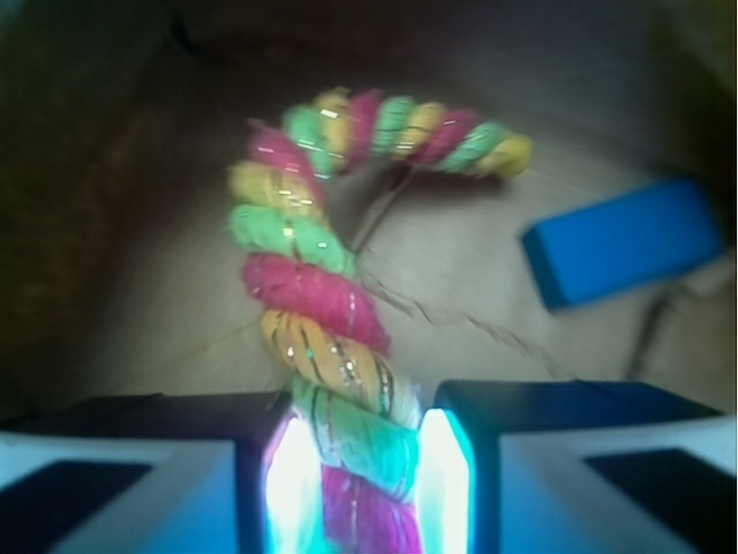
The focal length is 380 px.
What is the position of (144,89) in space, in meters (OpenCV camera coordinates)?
(-0.073, -0.068, 0.129)

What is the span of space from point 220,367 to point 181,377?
0.014m

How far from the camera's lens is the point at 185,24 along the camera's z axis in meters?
0.122

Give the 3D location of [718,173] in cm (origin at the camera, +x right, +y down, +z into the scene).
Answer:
(13.2, -3.9, 12.1)

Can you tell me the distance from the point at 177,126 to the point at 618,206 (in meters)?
0.155

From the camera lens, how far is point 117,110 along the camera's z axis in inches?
4.87

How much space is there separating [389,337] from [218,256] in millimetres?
65

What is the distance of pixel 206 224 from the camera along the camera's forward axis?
0.132 metres

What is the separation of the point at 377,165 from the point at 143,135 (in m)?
0.086

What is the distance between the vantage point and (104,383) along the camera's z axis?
12.8 cm

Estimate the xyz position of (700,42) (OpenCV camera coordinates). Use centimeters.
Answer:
(9.5, -6.5, 8.8)

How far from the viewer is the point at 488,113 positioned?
0.432ft

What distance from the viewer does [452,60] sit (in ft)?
0.407

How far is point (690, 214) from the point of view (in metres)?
0.117

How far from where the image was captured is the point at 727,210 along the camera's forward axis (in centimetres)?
12.5

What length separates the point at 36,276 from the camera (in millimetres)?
122

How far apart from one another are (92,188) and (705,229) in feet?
0.692

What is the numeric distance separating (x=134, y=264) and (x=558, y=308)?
0.477ft
